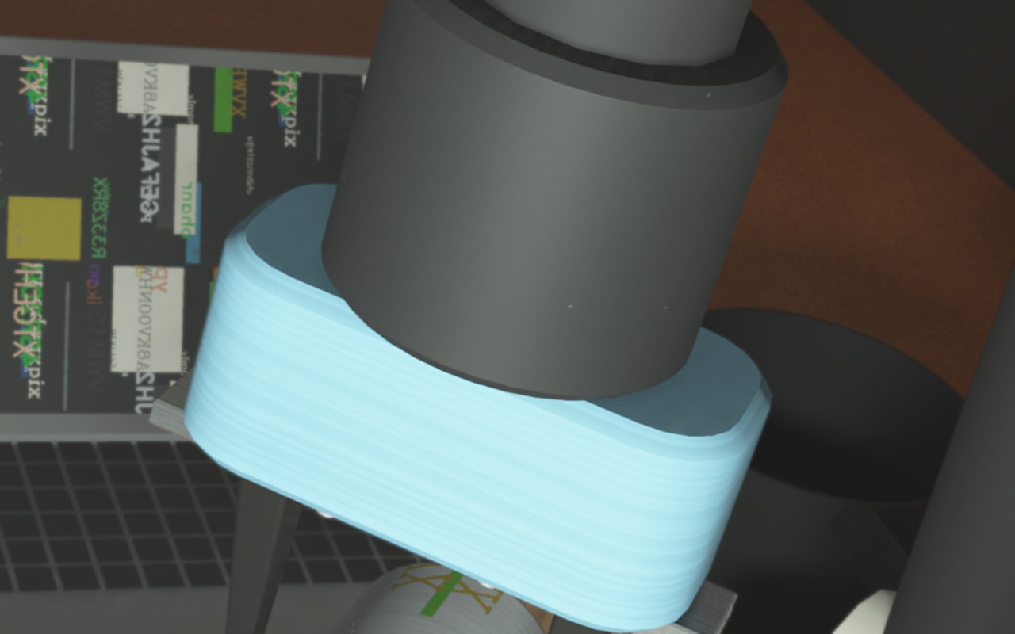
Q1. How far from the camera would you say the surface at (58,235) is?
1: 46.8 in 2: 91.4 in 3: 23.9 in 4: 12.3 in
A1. 1

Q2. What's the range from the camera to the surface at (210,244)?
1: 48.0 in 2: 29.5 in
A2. 1

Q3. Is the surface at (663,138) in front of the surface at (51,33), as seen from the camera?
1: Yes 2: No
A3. 1

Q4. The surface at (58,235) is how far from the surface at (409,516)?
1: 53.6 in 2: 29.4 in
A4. 2

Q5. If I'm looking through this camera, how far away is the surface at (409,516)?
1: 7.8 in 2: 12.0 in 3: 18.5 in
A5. 3

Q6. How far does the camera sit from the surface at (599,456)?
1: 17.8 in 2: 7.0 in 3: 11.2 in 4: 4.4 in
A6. 1

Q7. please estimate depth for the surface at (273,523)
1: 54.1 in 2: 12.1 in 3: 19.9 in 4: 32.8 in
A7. 3

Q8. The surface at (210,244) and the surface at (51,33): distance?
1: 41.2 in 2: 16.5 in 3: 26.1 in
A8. 2

